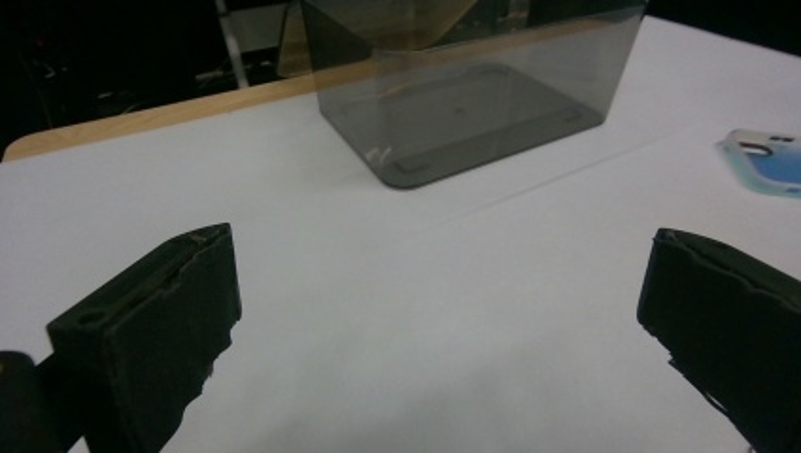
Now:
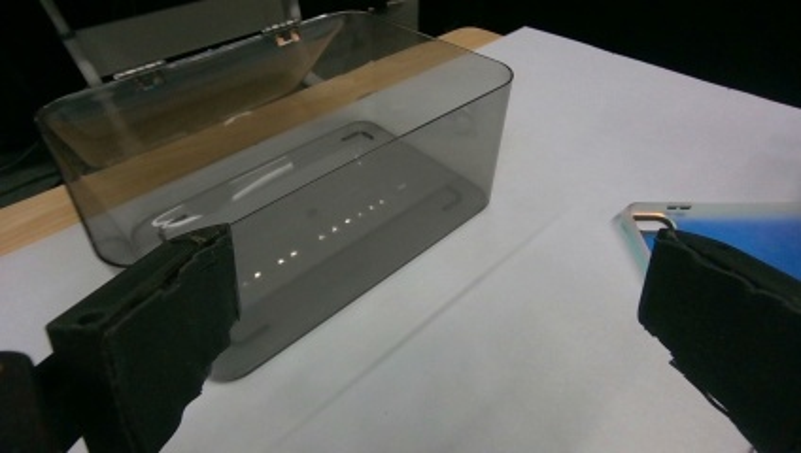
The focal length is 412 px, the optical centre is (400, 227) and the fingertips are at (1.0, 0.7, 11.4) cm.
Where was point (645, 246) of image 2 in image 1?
[748, 162]
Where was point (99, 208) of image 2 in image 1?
[326, 85]
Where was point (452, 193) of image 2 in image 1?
[574, 112]
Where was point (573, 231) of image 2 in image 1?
[678, 146]
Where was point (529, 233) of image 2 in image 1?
[639, 143]
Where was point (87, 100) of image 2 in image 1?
out of view
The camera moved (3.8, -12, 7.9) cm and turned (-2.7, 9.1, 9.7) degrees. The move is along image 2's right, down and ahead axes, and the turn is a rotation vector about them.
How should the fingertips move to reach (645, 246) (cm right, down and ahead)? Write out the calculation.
In image 1: (748, 162)
Lens distortion: small
Corrected for the turn = (748, 162) rotated by (2.7, -9.1, -9.7) degrees = (636, 103)
Disparity in y = 103 - 246 = -143 px
Pixels from centre = 103 - 227 = -124 px
Depth = (focal length * move down - pixels from centre * move ahead) / disparity = (412 * (-12) - (-124) * 7.9) / (-143) = (-4944 - (-979.6)) / (-143) = -3964.4 / (-143) = 27.7 cm
Right of the camera = (x - centre x) * depth / focal length = (645 - 400) * 27.7 / 412 = 16.5 cm
Down from the camera = (y - centre y) * depth / focal length = (246 - 227) * 27.7 / 412 = 1.3 cm
From the fingertips = (right, down, depth) - fingertips = (16.5, 1.3, 27.7) - (1.0, 0.7, 11.4) = (15.5, 0.6, 16.3) cm
Between the fingers? no
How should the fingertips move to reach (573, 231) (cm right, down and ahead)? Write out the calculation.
In image 1: (678, 146)
Lens distortion: small
Corrected for the turn = (678, 146) rotated by (2.7, -9.1, -9.7) degrees = (577, 96)
Disparity in y = 96 - 231 = -135 px
Pixels from centre = 96 - 227 = -131 px
Depth = (focal length * move down - pixels from centre * move ahead) / disparity = (412 * (-12) - (-131) * 7.9) / (-135) = (-4944 - (-1034.9)) / (-135) = -3909.1 / (-135) = 29.0 cm
Right of the camera = (x - centre x) * depth / focal length = (573 - 400) * 29.0 / 412 = 12.2 cm
Down from the camera = (y - centre y) * depth / focal length = (231 - 227) * 29.0 / 412 = 0.3 cm
From the fingertips = (right, down, depth) - fingertips = (12.2, 0.3, 29.0) - (1.0, 0.7, 11.4) = (11.2, -0.4, 17.6) cm
Between the fingers? no
